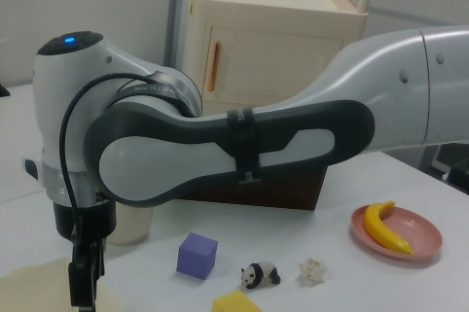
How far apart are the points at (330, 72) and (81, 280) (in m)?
0.357
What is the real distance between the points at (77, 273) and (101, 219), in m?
0.069
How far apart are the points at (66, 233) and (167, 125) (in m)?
0.238
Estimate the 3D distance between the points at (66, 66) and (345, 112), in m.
0.266
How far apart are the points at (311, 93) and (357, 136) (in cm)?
5.4
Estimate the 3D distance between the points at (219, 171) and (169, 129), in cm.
5.9
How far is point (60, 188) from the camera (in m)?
0.656
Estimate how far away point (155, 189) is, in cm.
53.6
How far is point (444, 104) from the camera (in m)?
0.518
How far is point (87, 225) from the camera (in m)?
0.689
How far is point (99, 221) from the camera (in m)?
0.691
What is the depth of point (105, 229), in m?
0.705
